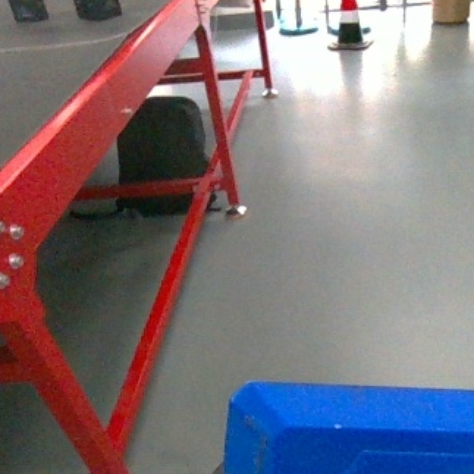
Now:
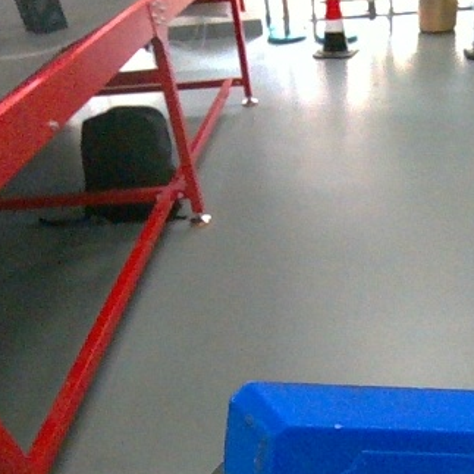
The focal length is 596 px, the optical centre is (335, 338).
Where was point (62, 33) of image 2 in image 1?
[118, 19]
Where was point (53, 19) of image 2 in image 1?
[109, 6]
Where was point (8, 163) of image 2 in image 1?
[93, 150]
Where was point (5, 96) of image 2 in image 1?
[86, 81]
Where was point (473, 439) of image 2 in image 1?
on the gripper
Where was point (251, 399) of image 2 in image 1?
on the gripper
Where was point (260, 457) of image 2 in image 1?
on the gripper
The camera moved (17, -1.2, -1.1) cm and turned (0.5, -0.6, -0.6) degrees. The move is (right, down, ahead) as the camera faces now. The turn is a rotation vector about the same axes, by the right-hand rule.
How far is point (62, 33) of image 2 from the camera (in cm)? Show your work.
Match in image 1: (118, 19)
Lens distortion: too large to triangulate
Estimated depth ≈ 144.2 cm
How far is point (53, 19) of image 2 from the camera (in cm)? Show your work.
Match in image 1: (109, 6)
Lens distortion: too large to triangulate
Estimated depth ≈ 145.0 cm
